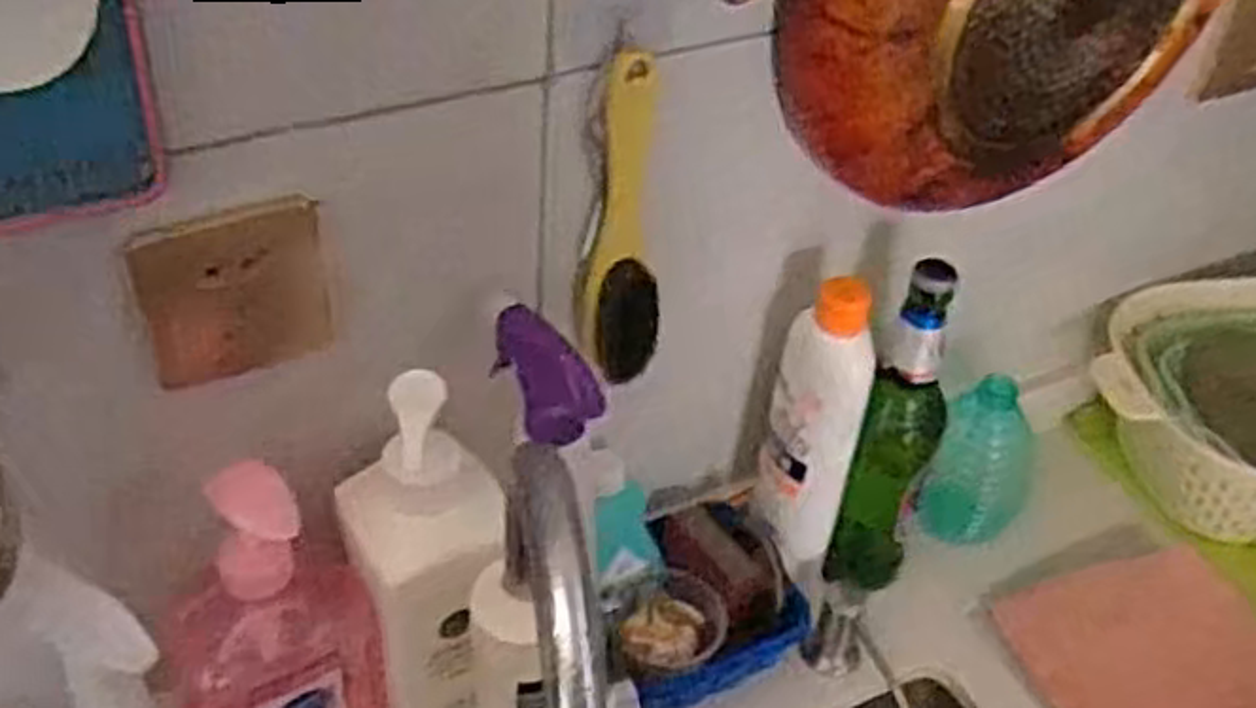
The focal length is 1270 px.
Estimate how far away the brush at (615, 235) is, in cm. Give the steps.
Edge pixels: (621, 46), (621, 383)
True size parallel to the image plane ≈ 17.6 cm
Apparent size = 383 - 46 = 337 px
Distance from the camera = focal length × true size / apparent size = 1270 × 17.6 / 337 = 66.3 cm
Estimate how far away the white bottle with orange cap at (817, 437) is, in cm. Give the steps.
Edge pixels: (856, 276), (791, 561)
True size parallel to the image plane ≈ 18.5 cm
Apparent size = √((856 - 791)² + (561 - 276)²) = 292 px
Distance from the camera = focal length × true size / apparent size = 1270 × 18.5 / 292 = 80.5 cm
